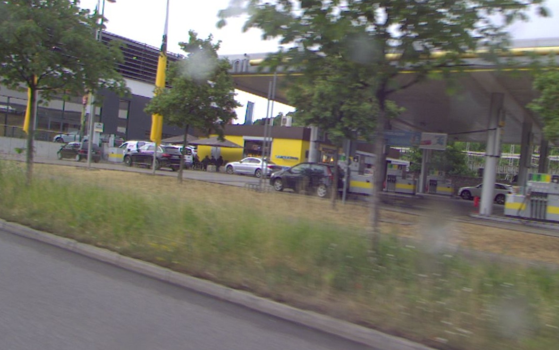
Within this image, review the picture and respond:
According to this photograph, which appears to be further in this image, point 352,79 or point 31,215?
point 31,215

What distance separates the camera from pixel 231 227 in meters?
7.92

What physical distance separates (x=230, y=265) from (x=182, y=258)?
0.77 m

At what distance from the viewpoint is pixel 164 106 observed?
67.4ft

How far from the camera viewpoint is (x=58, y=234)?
29.7ft

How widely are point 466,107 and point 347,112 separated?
38.6ft

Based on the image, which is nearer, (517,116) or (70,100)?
(70,100)

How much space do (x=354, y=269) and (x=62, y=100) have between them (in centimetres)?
1032

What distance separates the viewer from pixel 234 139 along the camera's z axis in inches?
1856

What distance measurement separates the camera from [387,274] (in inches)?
261

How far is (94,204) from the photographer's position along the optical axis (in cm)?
1017

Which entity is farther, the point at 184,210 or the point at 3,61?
the point at 3,61

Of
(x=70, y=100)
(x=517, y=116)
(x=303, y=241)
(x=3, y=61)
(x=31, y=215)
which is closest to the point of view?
(x=303, y=241)

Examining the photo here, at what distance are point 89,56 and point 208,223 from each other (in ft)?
25.0

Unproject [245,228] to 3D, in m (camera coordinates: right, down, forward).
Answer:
(-0.49, 0.77, 7.88)

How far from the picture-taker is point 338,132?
1572 cm

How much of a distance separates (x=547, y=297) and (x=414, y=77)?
3.26 m

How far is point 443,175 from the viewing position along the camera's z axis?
40.0 m

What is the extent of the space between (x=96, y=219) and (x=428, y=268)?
19.6ft

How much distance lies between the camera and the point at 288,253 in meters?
7.59

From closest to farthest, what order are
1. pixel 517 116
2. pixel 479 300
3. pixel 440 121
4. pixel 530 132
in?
pixel 479 300
pixel 517 116
pixel 530 132
pixel 440 121

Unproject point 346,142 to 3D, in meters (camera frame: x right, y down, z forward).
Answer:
(2.43, -1.13, 18.60)

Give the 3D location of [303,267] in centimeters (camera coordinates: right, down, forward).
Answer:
(34, 122, 715)
